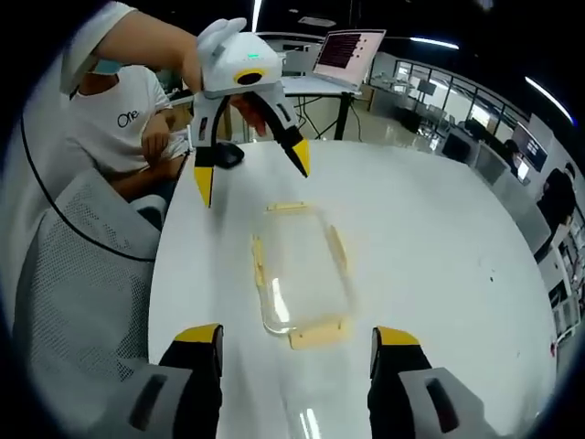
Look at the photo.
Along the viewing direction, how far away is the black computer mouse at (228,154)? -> Estimated at 14.4 in.
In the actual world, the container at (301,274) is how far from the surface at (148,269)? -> I'd say 8.9 in.
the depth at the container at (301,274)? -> Roughly 9.1 in.
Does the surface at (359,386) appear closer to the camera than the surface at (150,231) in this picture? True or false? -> true
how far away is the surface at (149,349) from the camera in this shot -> I'd say 5.8 in.
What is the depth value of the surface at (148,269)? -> The camera is 8.9 in from the surface at (148,269).
